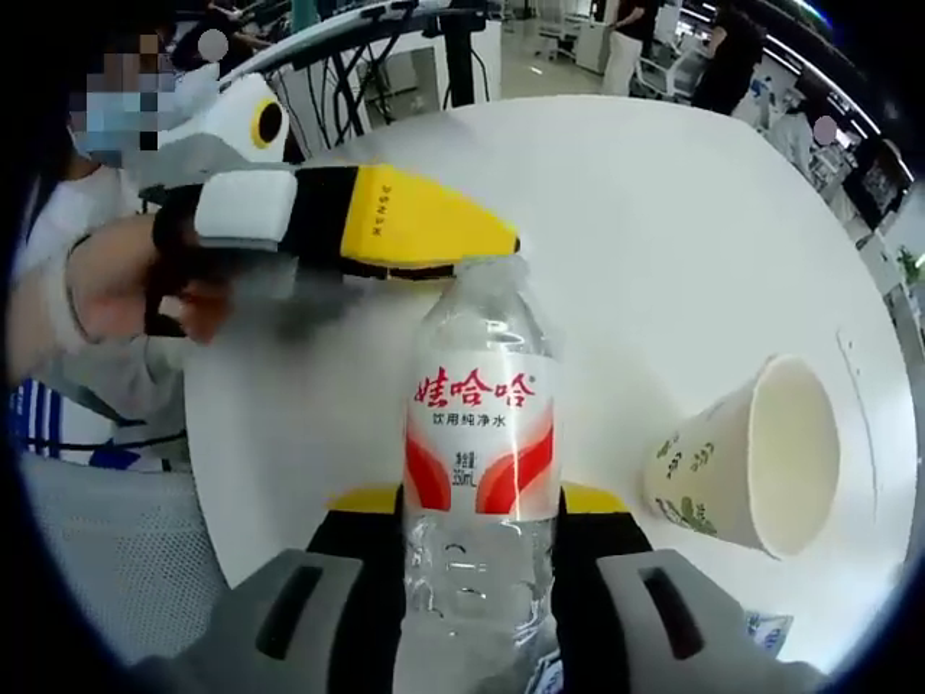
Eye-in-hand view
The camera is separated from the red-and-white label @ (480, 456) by 7.7 cm.
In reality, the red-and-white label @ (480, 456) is 4.2 cm wide.
